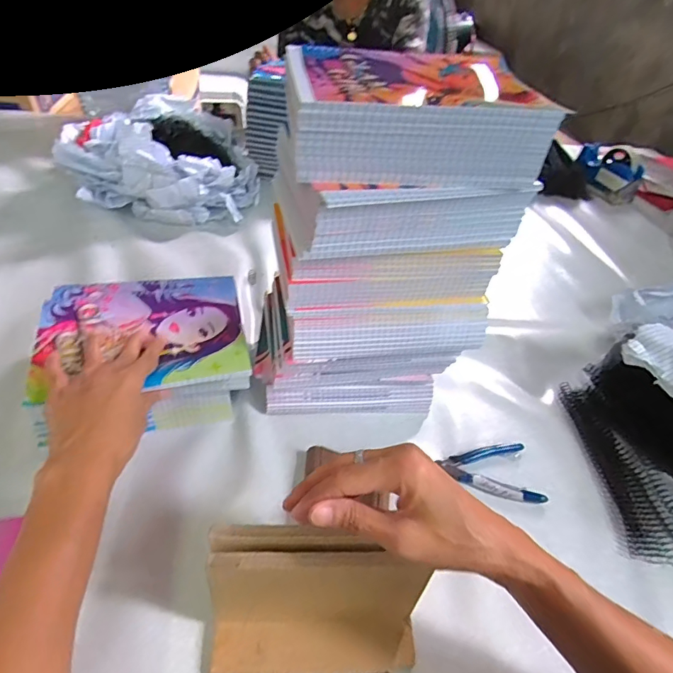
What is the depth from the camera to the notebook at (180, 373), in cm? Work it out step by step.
Opposite edges: (29, 360), (251, 360)
True span across the line of sight ≈ 23.1 cm
Span in pixels = 251 − 29 = 222 px
Focal length ≈ 450 px
Distance = focal length × true span ÷ span in pixels = 450 × 23.1 ÷ 222 = 46.8 cm
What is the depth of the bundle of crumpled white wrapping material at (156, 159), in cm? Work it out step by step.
Opposite edges: (54, 143), (258, 176)
True span across the line of sight ≈ 38.9 cm
Span in pixels = √((258 − 54)² + (176 − 143)²) = 207 px
Distance = focal length × true span ÷ span in pixels = 450 × 38.9 ÷ 207 = 84.6 cm
